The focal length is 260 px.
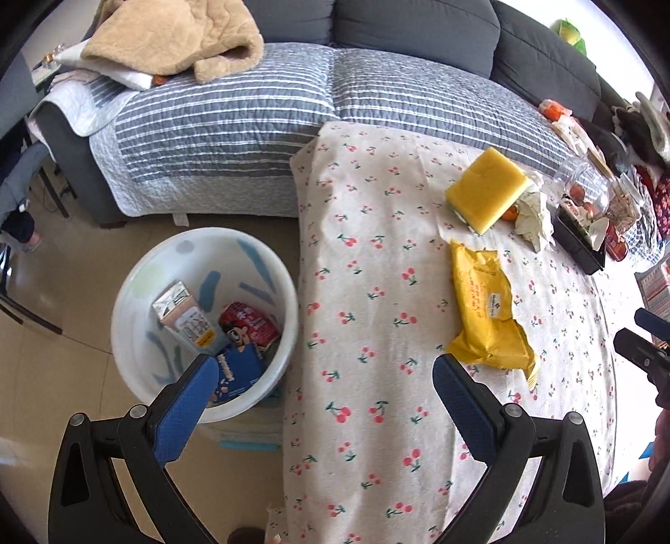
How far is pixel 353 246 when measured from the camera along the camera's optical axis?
233mm

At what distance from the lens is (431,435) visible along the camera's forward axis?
5.90 inches

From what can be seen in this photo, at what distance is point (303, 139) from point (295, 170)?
0.183 feet

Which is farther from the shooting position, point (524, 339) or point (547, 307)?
point (547, 307)

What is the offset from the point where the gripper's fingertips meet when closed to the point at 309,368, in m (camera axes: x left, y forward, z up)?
(0.013, 0.050, -0.028)

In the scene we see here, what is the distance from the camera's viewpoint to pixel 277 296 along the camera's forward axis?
0.230m

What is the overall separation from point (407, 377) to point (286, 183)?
1.331ft

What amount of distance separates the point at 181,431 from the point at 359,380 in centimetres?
13.3

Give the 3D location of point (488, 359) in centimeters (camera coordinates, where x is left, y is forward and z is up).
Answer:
(-12.1, 16.1, -5.9)

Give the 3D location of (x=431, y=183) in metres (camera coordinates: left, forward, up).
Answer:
(-0.125, 0.278, 0.120)

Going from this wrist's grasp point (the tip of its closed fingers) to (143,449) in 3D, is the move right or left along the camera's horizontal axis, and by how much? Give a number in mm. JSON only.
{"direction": "left", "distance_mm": 50}

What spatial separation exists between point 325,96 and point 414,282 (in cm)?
34.3

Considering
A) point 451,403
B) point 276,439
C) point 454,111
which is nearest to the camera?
point 451,403

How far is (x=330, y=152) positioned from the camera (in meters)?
0.296

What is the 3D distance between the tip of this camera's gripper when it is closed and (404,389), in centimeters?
8.0

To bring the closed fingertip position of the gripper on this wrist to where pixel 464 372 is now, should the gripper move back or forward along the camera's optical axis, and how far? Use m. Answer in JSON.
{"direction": "back", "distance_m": 0.045}

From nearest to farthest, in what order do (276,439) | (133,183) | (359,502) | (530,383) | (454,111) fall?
(359,502) → (530,383) → (276,439) → (454,111) → (133,183)

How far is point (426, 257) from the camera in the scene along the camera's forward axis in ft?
0.738

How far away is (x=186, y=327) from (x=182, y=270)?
0.065 m

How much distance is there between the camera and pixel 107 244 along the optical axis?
58.2 cm

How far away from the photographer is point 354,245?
0.233m

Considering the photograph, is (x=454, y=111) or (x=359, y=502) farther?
(x=454, y=111)

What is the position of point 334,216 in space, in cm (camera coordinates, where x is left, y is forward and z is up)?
(-0.7, 24.8, 6.5)

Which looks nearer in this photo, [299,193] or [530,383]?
[530,383]

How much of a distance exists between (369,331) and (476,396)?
0.124m

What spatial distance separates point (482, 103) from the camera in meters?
0.352

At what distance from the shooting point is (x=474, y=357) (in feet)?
0.545
